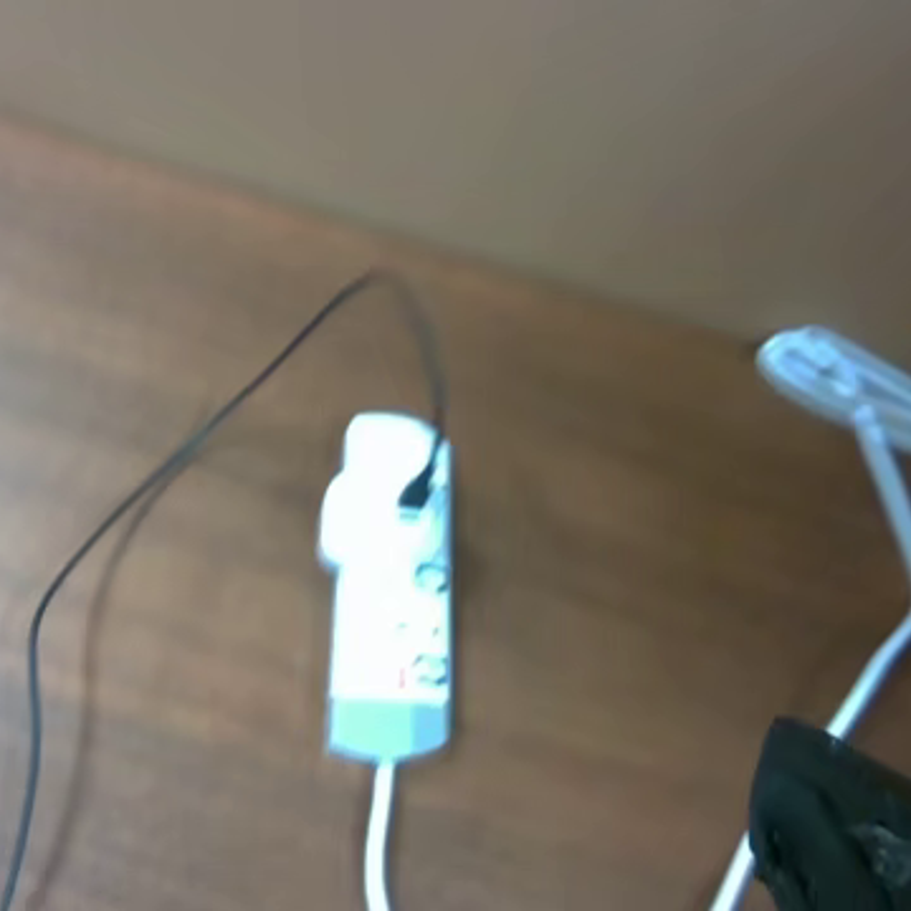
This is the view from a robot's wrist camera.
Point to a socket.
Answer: (x=390, y=595)
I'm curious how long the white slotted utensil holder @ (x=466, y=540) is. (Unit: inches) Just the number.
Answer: Can't see any white slotted utensil holder.
